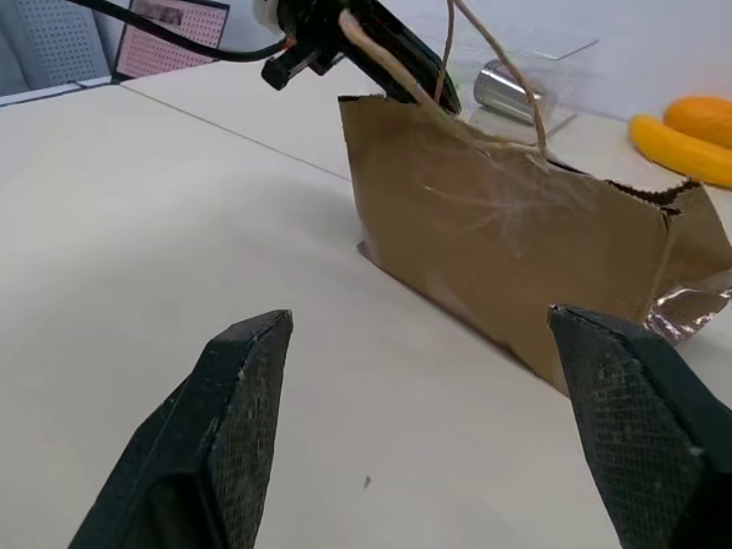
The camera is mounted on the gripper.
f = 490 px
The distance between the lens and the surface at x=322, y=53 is 27 centimeters.
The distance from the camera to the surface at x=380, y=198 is 31 centimeters.
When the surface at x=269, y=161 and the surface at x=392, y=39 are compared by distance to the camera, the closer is the surface at x=392, y=39.
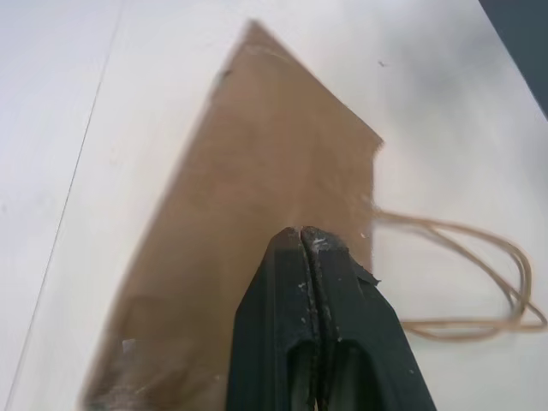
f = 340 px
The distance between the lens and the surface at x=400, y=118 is 27 centimeters.
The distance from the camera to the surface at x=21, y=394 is 21 centimeters.
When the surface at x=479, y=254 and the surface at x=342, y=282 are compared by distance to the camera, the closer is the surface at x=342, y=282.
